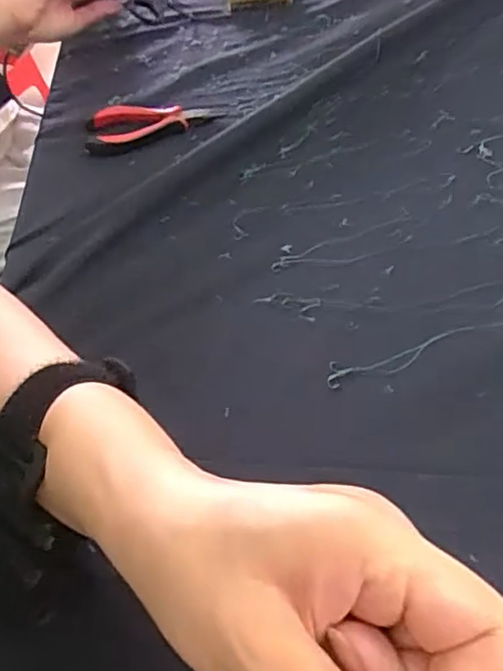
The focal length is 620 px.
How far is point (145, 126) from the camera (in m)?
0.523
